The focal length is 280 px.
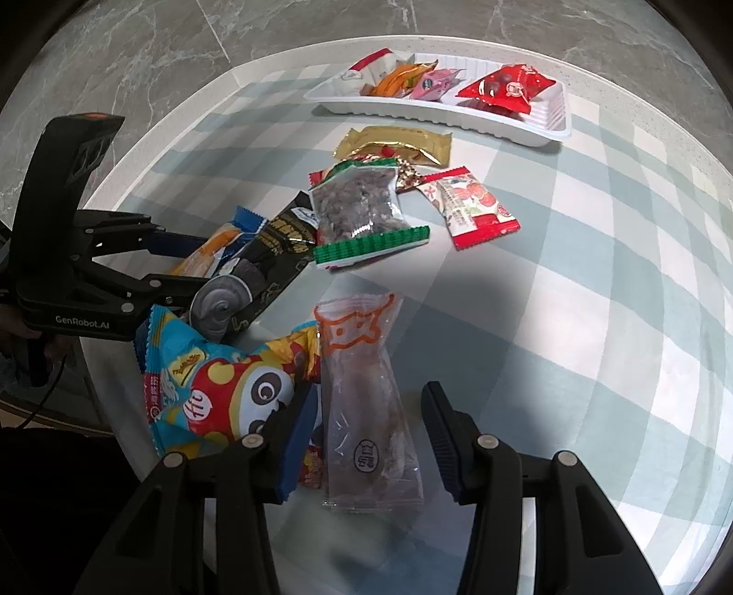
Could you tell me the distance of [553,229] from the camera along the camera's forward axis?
14.9cm

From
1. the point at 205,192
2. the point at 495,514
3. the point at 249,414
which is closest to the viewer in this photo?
the point at 495,514

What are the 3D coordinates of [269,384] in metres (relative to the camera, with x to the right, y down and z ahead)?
(-0.039, 0.028, 0.105)

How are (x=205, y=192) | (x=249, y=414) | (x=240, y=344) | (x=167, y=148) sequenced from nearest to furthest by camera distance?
(x=249, y=414) → (x=240, y=344) → (x=205, y=192) → (x=167, y=148)

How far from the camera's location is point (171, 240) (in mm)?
171

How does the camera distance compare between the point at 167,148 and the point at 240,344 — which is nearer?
the point at 240,344

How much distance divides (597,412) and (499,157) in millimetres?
197

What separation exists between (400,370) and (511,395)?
2.26 inches

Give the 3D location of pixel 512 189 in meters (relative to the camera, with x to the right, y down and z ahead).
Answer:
(0.104, -0.091, 0.168)

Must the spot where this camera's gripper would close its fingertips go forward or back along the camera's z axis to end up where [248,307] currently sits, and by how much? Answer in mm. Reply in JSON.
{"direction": "forward", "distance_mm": 22}

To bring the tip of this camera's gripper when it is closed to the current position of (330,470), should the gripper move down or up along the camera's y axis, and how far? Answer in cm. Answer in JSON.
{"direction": "down", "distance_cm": 3.1}

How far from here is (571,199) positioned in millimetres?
156

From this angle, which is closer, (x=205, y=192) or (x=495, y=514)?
(x=495, y=514)

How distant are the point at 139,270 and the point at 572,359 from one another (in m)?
0.381

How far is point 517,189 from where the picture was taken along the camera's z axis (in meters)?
0.168

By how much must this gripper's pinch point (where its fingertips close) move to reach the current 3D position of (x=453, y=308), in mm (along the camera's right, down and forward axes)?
(44, -40, 15)

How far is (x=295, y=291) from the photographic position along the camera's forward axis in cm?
16.9

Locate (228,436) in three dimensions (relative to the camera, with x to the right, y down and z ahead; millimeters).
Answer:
(-54, 47, 91)

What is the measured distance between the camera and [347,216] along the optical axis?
153mm

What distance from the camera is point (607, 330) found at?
0.117m

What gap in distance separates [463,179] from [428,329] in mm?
103

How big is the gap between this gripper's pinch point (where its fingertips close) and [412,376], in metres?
0.023

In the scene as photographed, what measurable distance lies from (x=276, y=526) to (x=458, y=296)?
0.162 metres

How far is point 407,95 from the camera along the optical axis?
9.22 inches

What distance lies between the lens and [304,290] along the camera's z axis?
0.167 metres

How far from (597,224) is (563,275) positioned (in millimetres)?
65
